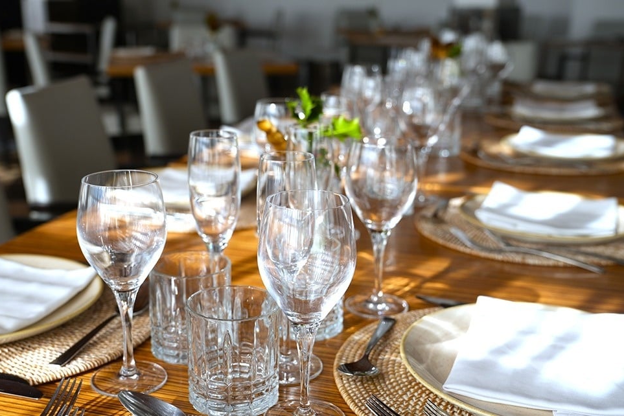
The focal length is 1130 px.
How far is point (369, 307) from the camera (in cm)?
120.4
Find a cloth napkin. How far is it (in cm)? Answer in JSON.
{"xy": [547, 212], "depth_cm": 145.4}
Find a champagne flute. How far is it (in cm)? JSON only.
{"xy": [271, 184], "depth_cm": 114.7}
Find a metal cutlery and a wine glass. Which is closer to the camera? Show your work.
Metal cutlery: pixel (524, 251), depth ≈ 134.4 cm
Wine glass: pixel (122, 258), depth ≈ 103.6 cm
Compare the depths: 103.6 < 134.4
Closer: wine glass
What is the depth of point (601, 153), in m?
1.799
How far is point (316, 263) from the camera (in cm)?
97.6
